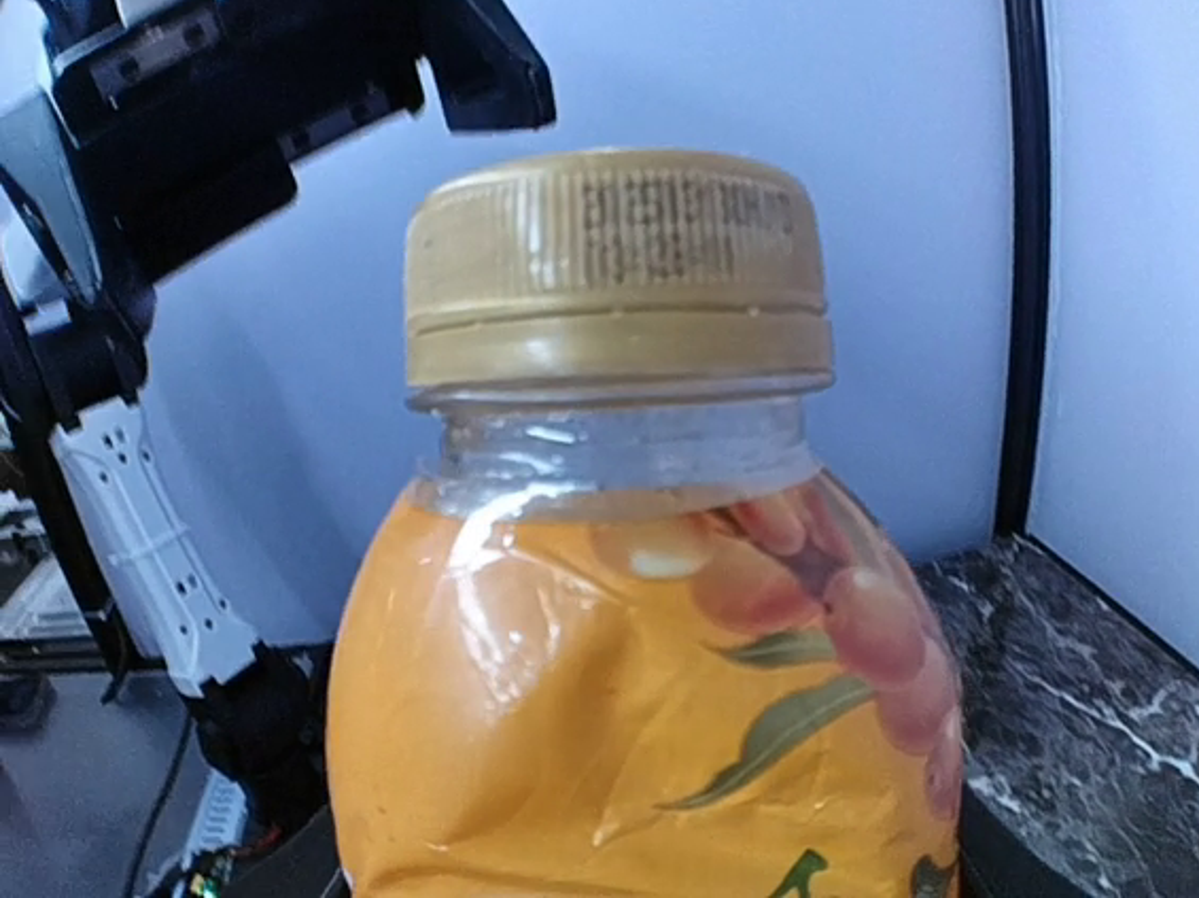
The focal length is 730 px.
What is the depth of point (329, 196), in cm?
53.9
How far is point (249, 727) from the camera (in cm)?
38.8
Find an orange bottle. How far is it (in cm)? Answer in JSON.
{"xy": [644, 663], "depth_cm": 5.9}
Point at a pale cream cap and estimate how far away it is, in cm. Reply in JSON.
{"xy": [582, 266], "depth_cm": 6.4}
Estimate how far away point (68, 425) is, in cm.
34.4
